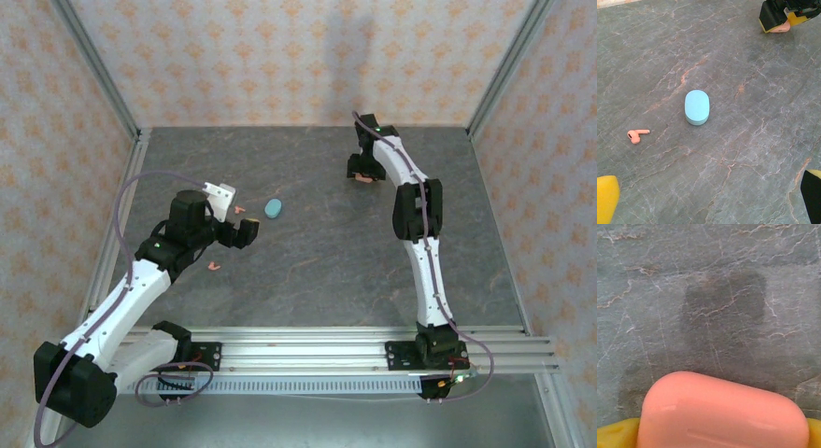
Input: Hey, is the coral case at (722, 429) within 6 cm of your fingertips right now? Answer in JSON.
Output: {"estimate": true}
